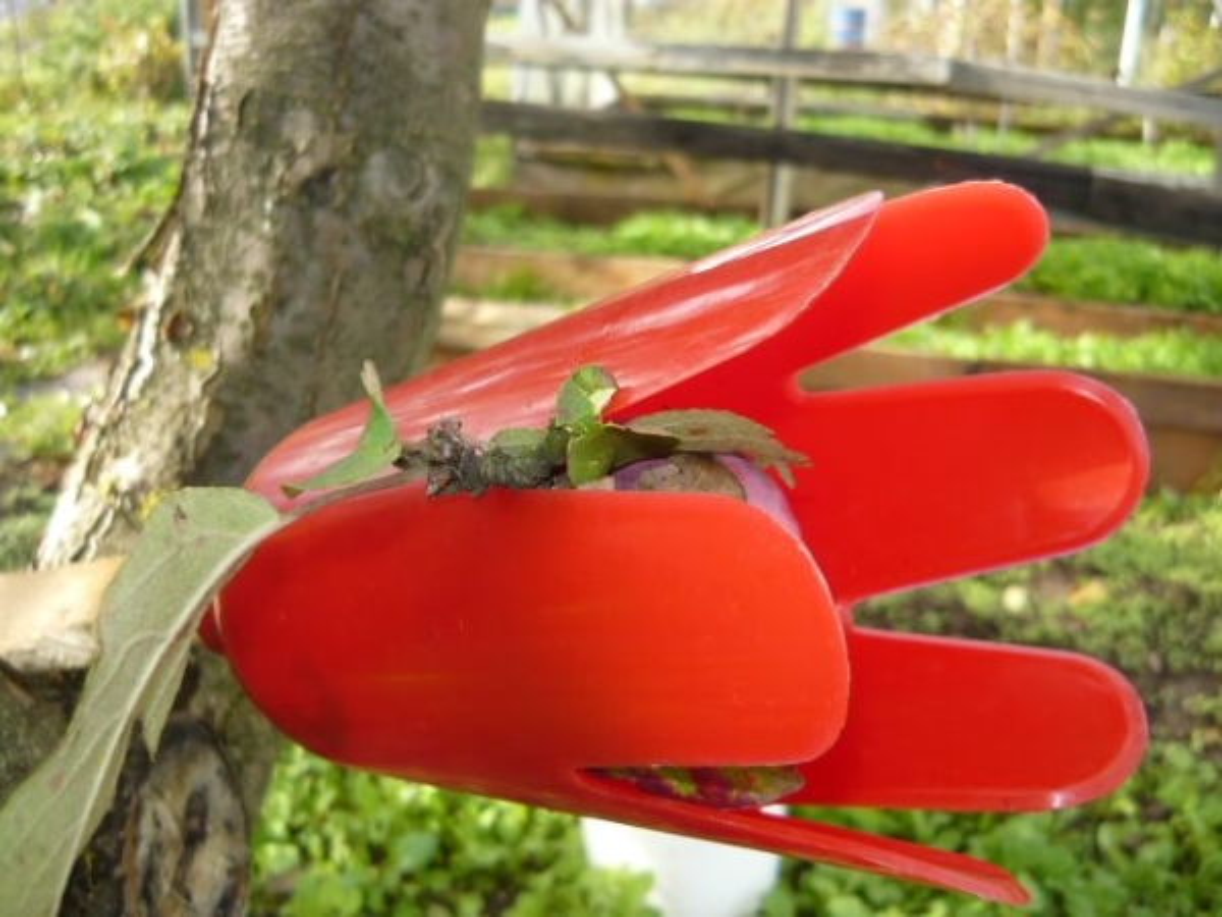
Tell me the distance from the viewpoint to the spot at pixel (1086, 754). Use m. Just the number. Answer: 0.394
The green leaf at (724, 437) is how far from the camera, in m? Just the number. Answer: 0.346
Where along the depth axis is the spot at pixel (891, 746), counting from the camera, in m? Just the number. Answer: 0.404
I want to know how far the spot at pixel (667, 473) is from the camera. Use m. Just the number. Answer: 0.355
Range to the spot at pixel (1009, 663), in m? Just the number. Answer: 0.405
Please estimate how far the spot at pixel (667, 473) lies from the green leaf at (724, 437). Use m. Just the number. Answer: 0.015
